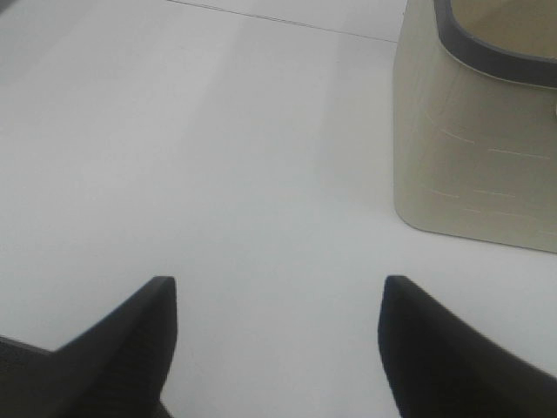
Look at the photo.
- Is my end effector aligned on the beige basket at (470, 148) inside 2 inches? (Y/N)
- N
